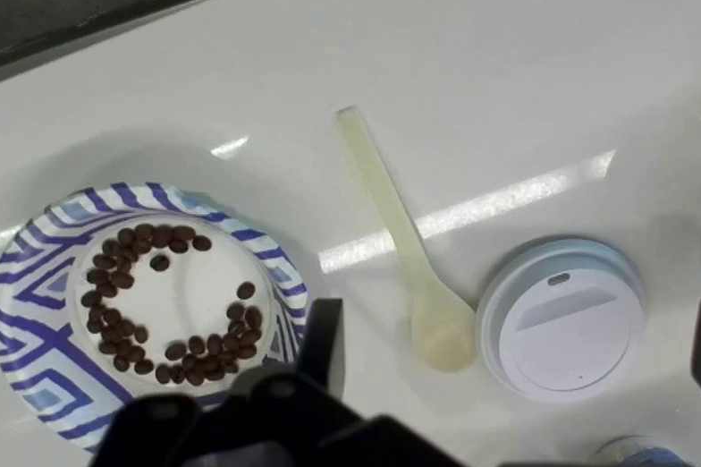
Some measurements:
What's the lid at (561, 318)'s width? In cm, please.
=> Approximately 8.5 centimeters
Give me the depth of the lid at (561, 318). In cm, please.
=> Approximately 32.7 centimeters
